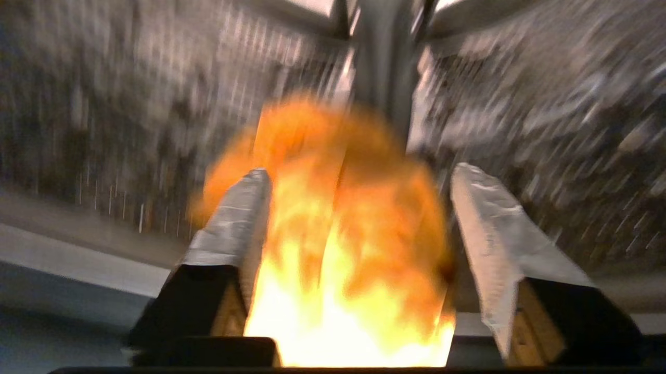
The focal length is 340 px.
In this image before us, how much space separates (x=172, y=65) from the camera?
347 mm

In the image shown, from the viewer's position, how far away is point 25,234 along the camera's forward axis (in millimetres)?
179

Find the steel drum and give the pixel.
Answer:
[104,130]

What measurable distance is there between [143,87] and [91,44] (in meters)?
0.05

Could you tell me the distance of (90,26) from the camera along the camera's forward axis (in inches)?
11.66

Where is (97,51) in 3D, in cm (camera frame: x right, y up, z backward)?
(-20.9, 12.2, -29.6)

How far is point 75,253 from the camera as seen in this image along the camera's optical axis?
189mm

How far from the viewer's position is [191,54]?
362 mm

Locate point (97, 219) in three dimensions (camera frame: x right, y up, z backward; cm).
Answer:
(-15.3, -2.0, -21.6)

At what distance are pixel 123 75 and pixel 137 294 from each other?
0.717 ft

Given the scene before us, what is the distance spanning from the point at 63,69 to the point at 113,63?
0.04 metres

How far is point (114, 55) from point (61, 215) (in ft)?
0.59

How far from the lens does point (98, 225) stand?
0.695 feet

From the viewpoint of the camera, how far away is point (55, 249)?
0.604ft

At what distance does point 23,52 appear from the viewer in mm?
247

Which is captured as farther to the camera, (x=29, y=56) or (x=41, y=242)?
(x=29, y=56)

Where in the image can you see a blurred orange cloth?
[343, 218]
